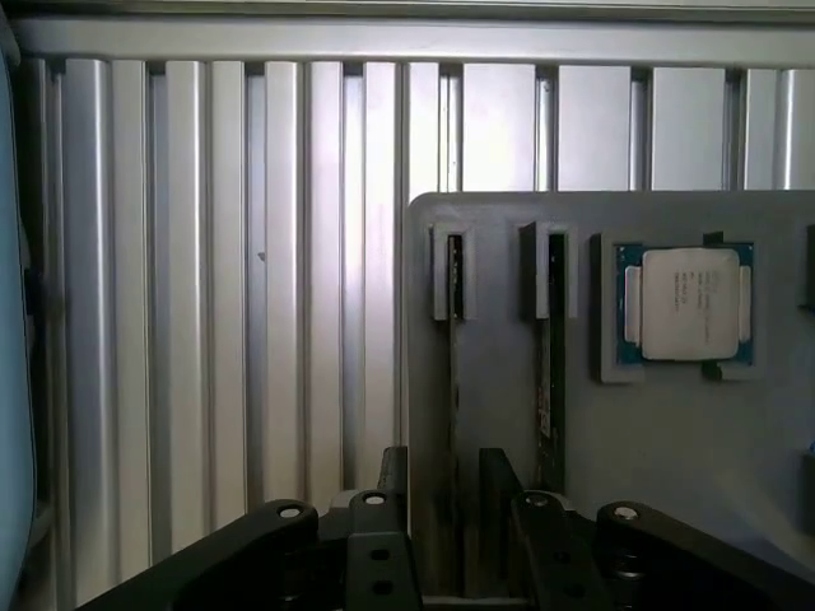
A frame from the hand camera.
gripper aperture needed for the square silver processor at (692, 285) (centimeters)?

It measures about 3.8 cm.

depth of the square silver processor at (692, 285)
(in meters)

Depth: 0.189 m.

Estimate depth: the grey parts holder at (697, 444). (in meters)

The depth is 0.204 m.

